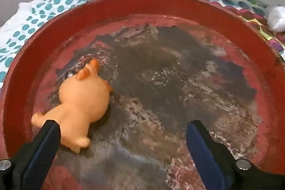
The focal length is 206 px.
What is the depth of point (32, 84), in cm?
23.1
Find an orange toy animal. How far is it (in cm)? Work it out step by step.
Position in the image: (81, 106)
Edge pixels: (59, 87), (96, 122)
Span in pixels = √((96 − 59)² + (122 − 87)²) = 51 px
Physical span ≈ 4.5 cm
Depth = focal length × physical span ÷ span in pixels = 206 × 4.5 ÷ 51 = 18.2 cm
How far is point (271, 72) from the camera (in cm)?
20.9
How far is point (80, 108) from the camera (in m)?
0.168
